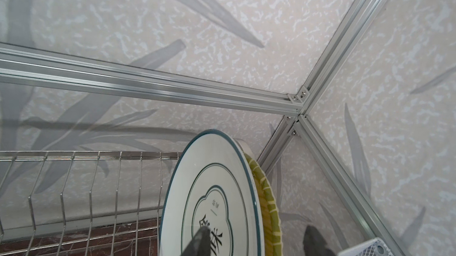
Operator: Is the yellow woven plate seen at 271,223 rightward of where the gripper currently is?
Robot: Yes
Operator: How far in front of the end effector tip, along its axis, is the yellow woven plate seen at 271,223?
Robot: The yellow woven plate seen at 271,223: 0.05 meters.
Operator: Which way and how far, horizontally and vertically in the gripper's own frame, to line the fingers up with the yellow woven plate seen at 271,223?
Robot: Move the gripper 0.01 meters to the right and 0.06 meters down.
